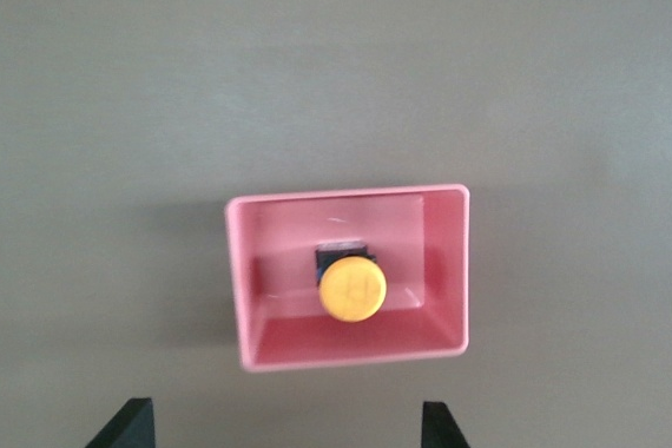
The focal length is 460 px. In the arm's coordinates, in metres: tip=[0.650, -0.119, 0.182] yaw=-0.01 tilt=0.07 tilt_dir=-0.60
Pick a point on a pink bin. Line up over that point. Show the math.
Pink bin: at (442, 269)
Spot straight below the gripper: (291, 288)
Gap right in the image ≈ 0.105 m
Gap up in the image ≈ 0.019 m
Image right, in the arm's axes = (cos(yaw), sin(yaw)) = (cos(-0.01), sin(-0.01)) = (1.000, -0.010)
Image up, in the arm's axes = (-sin(yaw), cos(yaw)) = (0.010, 1.000)
Move = gap right * image right + gap up * image up = 0.105 * (1.000, -0.010) + 0.019 * (0.010, 1.000) = (0.105, 0.018) m
Target = tip + move = (0.650, -0.119) + (0.105, 0.018) = (0.755, -0.101) m
Length of the move = sqrt(0.105^2 + 0.018^2) = 0.107 m
Already lined up (within 0.02 m)? 0.107 >= 0.02, so no
